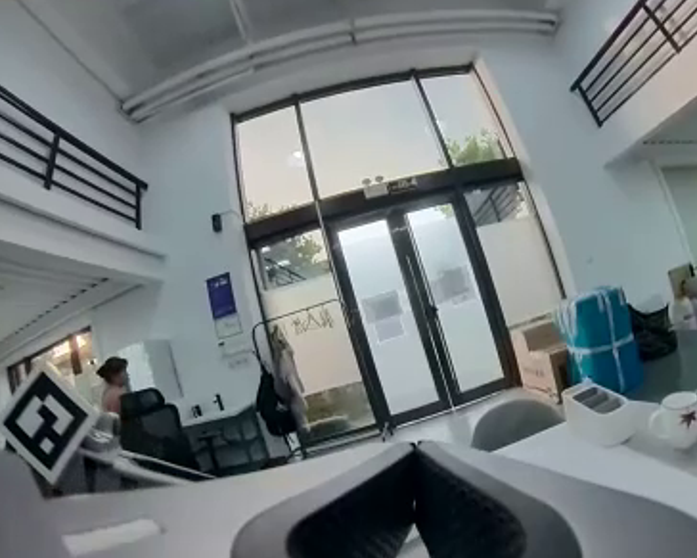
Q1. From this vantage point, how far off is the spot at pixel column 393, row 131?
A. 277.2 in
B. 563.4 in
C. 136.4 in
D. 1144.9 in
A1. C. 136.4 in

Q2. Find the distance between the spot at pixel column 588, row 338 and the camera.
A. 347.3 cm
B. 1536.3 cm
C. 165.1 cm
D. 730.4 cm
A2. C. 165.1 cm

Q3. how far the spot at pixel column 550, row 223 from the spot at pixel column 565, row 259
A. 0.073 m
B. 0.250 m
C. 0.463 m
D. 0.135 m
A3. C. 0.463 m

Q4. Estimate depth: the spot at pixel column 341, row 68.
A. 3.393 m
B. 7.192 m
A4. A. 3.393 m

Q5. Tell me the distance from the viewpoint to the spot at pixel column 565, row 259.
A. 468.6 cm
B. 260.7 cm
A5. B. 260.7 cm

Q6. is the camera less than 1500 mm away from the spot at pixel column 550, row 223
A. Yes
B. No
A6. B. No

